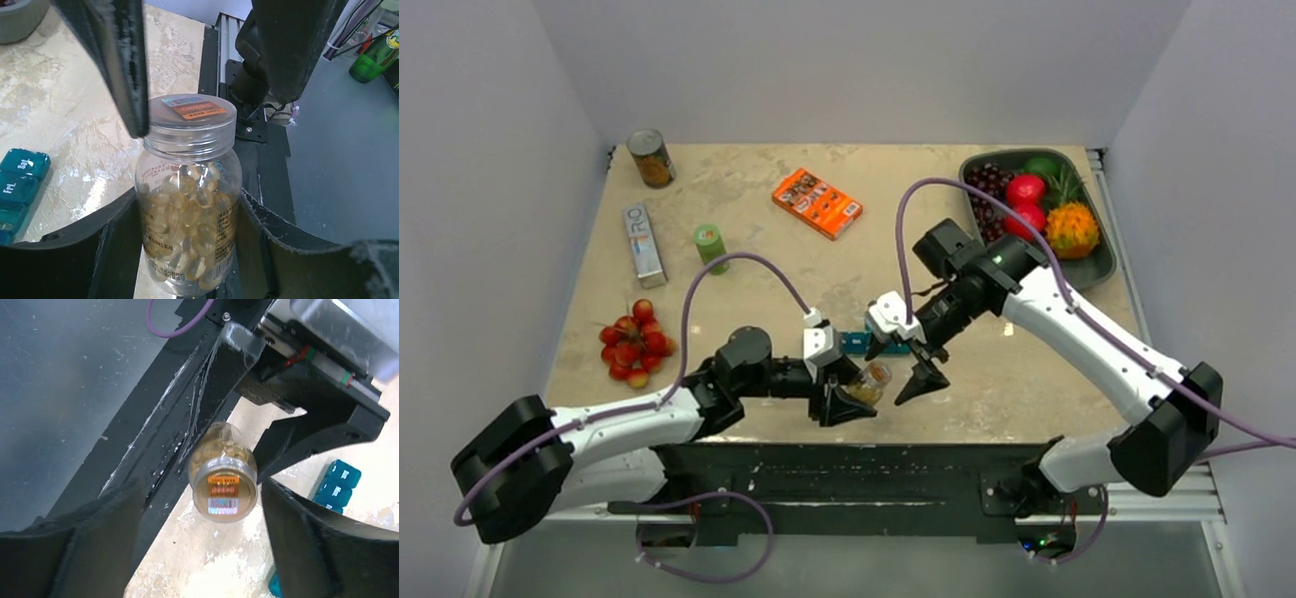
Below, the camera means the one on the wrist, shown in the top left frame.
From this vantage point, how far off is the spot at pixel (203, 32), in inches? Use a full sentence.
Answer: The camera sees the spot at pixel (203, 32) at a depth of 21.6 inches.
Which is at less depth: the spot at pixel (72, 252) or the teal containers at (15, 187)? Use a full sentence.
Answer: Between the spot at pixel (72, 252) and the teal containers at (15, 187), the lens is nearest to the spot at pixel (72, 252).
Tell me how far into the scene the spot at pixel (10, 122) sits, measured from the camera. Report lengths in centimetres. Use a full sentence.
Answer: The spot at pixel (10, 122) has a depth from the camera of 29.7 centimetres.
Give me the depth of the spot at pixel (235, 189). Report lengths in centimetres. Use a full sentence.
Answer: The estimated depth of the spot at pixel (235, 189) from the camera is 10.9 centimetres.
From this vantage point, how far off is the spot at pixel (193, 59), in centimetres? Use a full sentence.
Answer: From the lens, the spot at pixel (193, 59) is about 47.8 centimetres away.
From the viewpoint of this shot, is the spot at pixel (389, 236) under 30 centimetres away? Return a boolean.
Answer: false
